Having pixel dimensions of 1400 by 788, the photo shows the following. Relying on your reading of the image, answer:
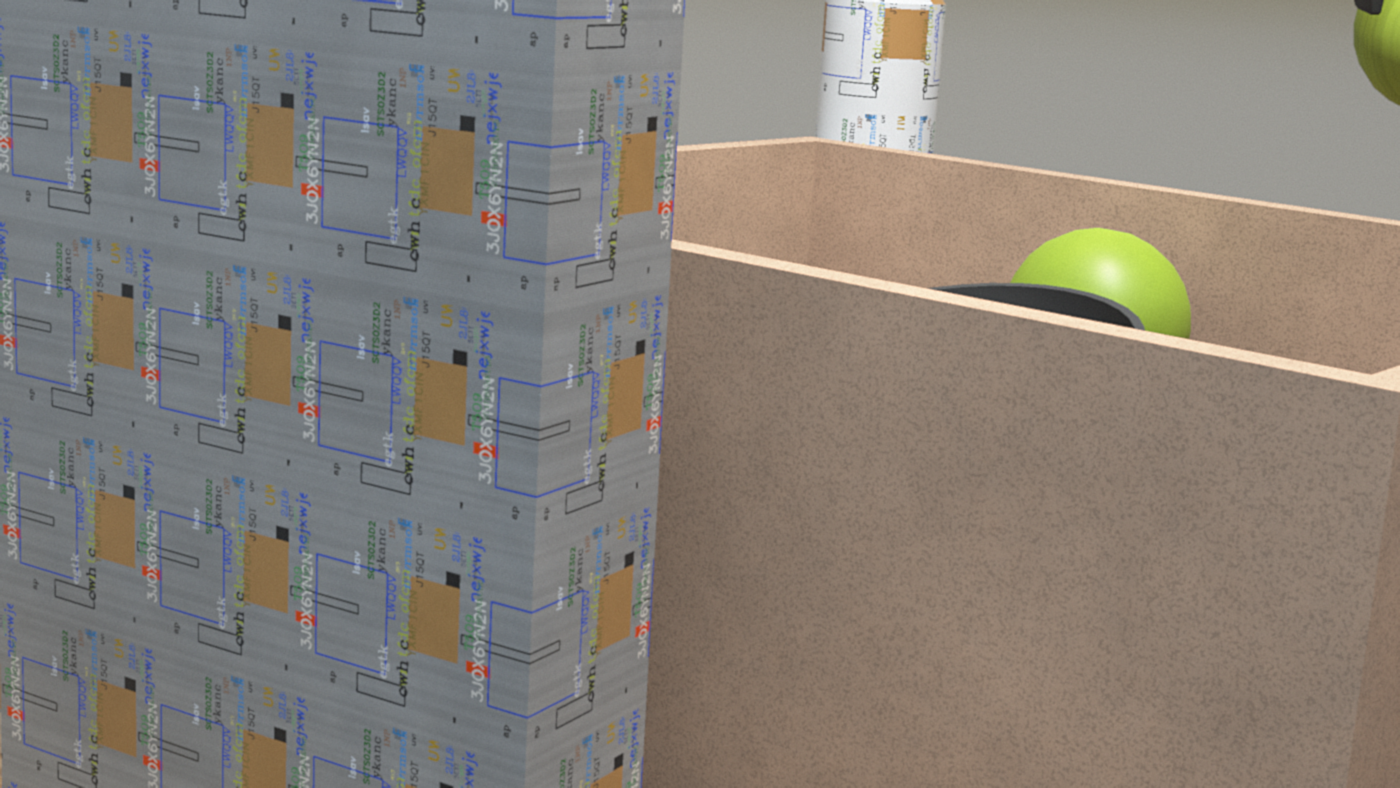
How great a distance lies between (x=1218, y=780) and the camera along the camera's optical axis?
505 mm

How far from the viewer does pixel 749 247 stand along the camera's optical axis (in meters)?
0.895

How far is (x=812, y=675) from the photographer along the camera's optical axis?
1.924 feet

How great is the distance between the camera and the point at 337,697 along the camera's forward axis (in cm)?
54.3

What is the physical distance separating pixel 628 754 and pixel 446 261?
151 millimetres

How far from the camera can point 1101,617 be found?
521mm

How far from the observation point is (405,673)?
1.734 feet

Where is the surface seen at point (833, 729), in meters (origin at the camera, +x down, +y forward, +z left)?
(0.097, 0.584, -0.039)

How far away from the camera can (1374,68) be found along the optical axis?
865 millimetres

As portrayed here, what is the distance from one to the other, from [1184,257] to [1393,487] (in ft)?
1.141

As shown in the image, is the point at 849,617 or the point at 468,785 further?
the point at 849,617

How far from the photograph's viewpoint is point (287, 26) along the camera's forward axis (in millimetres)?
512

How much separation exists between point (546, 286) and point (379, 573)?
3.81 inches

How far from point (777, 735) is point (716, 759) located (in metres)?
0.027

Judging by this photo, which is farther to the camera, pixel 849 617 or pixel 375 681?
pixel 849 617

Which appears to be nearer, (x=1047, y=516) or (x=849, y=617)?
(x=1047, y=516)

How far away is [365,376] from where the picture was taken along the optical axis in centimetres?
51.8

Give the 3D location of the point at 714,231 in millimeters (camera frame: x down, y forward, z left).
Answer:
(-70, 874, -6)

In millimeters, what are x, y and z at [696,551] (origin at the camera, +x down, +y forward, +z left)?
(48, 609, 1)

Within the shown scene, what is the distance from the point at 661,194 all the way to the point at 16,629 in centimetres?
24.7

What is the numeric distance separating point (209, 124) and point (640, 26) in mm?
121
